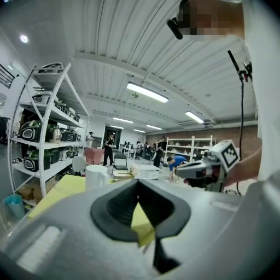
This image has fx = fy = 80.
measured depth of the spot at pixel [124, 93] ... 8.7 feet
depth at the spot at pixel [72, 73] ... 4.4 feet
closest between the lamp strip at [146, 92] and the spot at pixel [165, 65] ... The spot at pixel [165, 65]
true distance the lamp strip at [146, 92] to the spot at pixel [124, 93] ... 3.7 feet
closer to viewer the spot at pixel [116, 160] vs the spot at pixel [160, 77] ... The spot at pixel [160, 77]
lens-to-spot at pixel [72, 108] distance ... 5.5 feet
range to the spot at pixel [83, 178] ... 2.3 feet
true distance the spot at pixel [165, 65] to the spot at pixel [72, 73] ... 7.3 feet
